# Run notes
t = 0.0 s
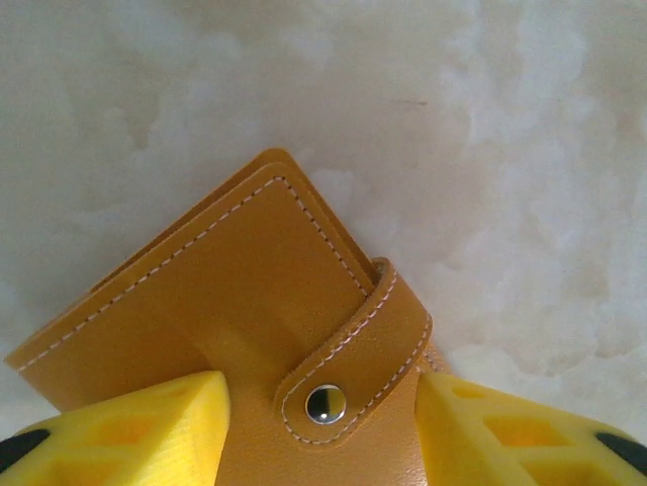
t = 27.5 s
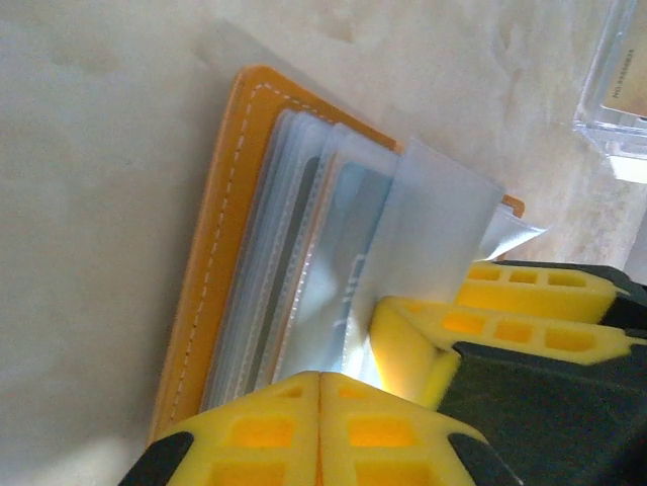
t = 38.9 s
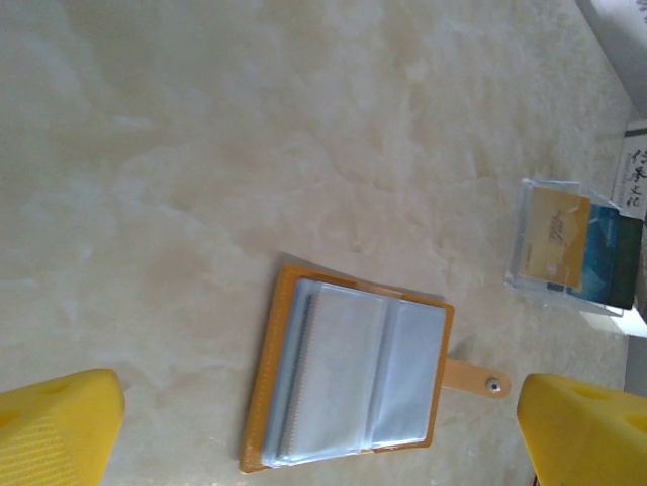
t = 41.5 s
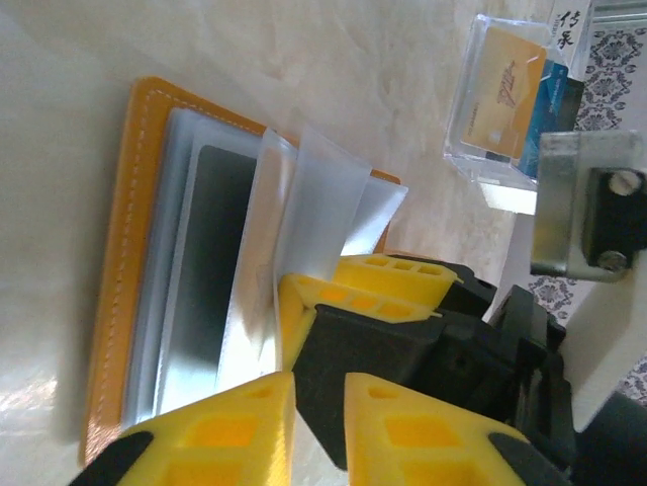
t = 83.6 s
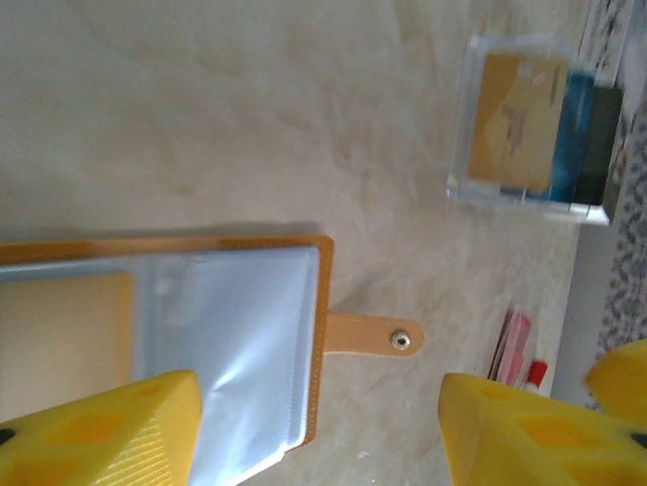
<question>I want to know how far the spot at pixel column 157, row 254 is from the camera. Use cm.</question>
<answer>About 12.9 cm from the camera.</answer>
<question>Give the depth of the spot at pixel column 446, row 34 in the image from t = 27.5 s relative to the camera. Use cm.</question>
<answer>Roughly 12.1 cm from the viewpoint.</answer>
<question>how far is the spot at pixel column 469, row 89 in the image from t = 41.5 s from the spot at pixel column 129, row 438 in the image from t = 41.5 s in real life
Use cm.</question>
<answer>My estimate is 30.9 cm.</answer>
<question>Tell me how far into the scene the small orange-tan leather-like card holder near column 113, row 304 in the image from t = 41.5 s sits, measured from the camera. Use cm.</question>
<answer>Depth: 10.2 cm.</answer>
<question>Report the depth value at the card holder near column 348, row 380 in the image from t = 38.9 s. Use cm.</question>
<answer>Depth: 22.9 cm.</answer>
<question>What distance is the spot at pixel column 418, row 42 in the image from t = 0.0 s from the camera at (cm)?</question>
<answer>About 11.2 cm.</answer>
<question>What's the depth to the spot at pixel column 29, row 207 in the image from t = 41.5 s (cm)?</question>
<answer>Around 8.9 cm.</answer>
